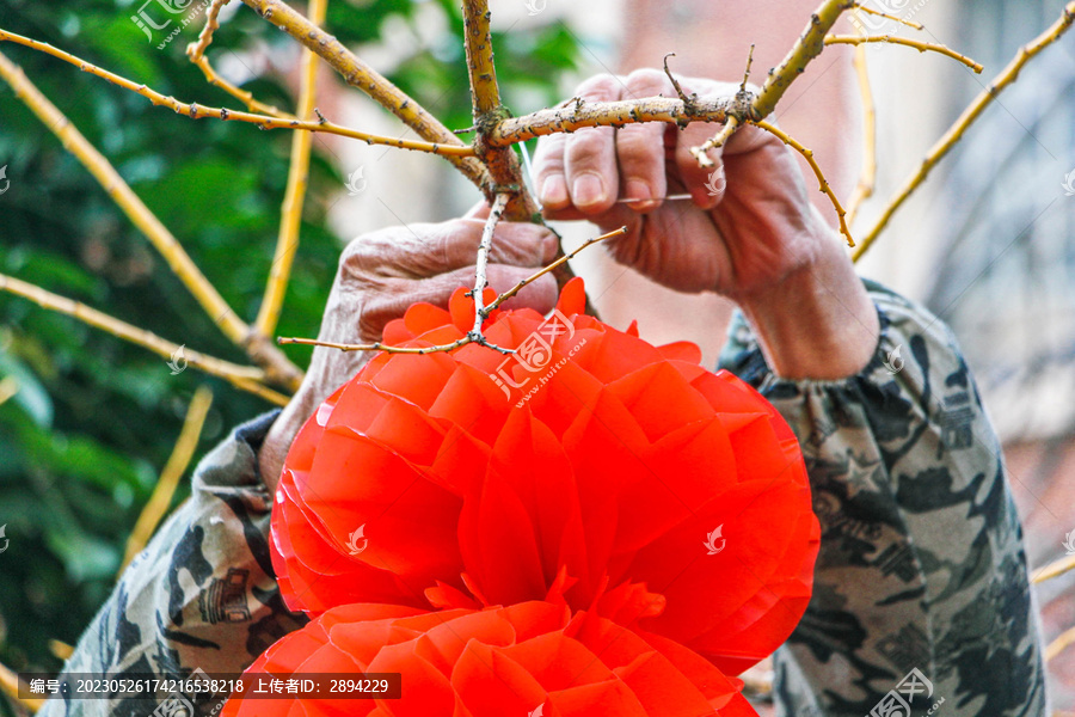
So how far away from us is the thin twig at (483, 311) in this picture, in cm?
Its depth is about 60.5 centimeters.

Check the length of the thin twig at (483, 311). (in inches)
I'd guess 6.6 inches.

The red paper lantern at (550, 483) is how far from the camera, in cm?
Estimated at 60.3 centimeters.

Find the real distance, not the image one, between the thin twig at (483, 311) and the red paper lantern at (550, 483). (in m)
About 0.086 meters apart.

